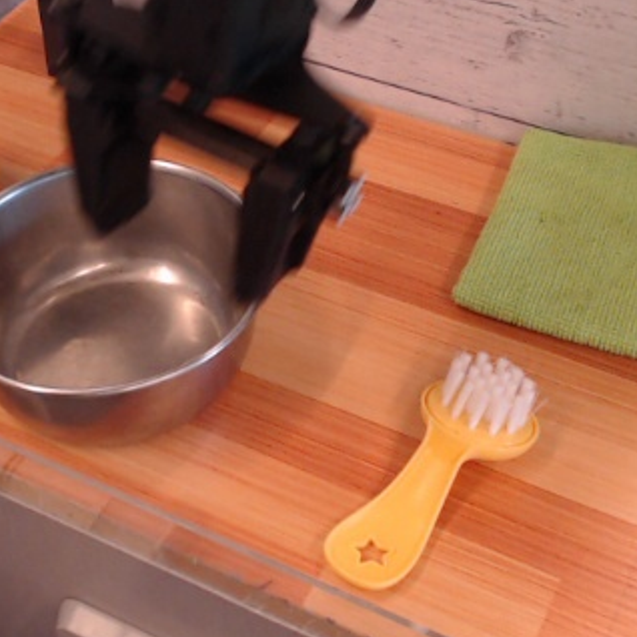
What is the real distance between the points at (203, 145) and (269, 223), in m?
0.032
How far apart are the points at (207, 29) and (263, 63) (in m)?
0.024
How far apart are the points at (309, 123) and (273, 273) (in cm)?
4.4
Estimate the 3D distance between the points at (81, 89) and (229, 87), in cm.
5.0
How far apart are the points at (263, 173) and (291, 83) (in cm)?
2.6
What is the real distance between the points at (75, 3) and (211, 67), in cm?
5.5
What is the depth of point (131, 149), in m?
0.373
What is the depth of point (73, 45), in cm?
35.6
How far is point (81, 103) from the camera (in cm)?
35.0
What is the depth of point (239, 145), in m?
0.341
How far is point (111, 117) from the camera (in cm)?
35.5
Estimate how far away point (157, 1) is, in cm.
32.0
